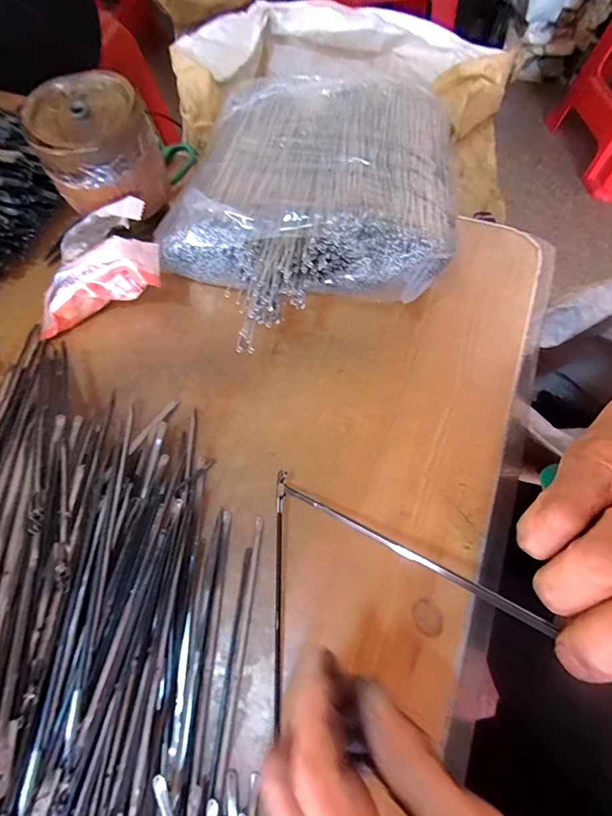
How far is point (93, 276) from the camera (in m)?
0.304
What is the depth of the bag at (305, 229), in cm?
34.6
